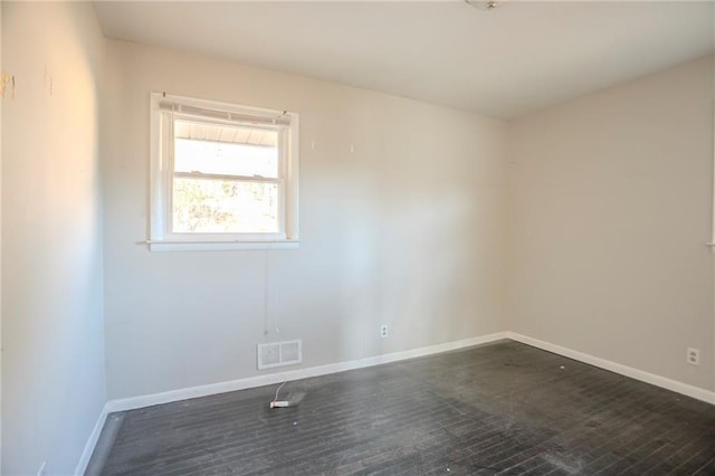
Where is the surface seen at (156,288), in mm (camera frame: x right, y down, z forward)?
(-1455, 369, 2580)

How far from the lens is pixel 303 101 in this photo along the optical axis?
121 inches

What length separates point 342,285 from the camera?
128 inches

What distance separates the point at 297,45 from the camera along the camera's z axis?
2533 millimetres

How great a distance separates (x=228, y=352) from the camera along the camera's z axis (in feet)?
9.18

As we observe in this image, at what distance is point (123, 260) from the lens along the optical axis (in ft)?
8.18

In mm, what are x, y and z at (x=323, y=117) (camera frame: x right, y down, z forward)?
(-302, -1064, 3148)

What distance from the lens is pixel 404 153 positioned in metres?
3.58

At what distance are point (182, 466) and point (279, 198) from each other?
6.38 ft

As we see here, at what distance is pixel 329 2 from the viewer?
2064mm

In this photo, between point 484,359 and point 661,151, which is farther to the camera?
point 484,359

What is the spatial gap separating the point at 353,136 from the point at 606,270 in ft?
8.77

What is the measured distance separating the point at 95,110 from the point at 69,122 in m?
0.58

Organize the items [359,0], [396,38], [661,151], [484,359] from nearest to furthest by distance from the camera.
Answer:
[359,0] → [396,38] → [661,151] → [484,359]

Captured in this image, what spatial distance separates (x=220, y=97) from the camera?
276 cm

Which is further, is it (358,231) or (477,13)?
(358,231)

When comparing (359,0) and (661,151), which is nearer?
(359,0)

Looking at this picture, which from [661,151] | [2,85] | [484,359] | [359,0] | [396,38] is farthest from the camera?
[484,359]

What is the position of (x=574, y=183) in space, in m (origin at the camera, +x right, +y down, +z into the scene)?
(2.19, -0.55, 3.58)

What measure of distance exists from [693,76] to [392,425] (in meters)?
3.46

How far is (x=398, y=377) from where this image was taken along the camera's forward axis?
10.2 ft

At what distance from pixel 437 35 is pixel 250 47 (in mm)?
1317

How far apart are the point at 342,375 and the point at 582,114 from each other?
3383mm
